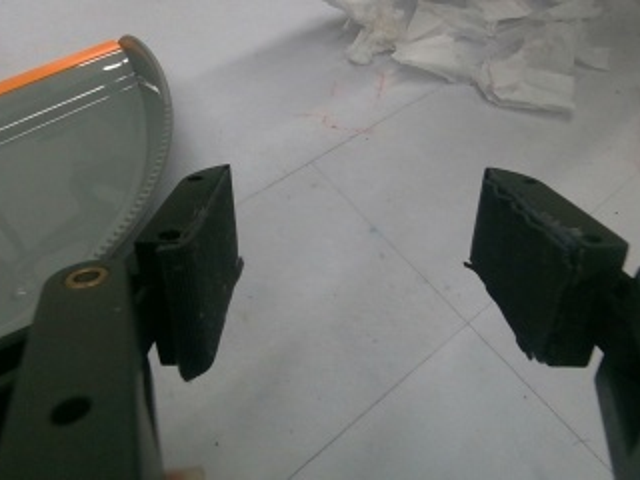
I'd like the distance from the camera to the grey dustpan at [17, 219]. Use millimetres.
Close to 175 millimetres.
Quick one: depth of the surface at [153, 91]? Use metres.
0.203 metres from the camera.
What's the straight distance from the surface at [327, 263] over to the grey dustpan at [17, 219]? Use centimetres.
About 12.6 centimetres apart.
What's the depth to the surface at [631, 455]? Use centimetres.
The depth is 6.3 centimetres.
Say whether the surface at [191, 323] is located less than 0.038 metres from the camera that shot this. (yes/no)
No.
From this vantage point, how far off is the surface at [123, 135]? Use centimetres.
19.8 centimetres, roughly.
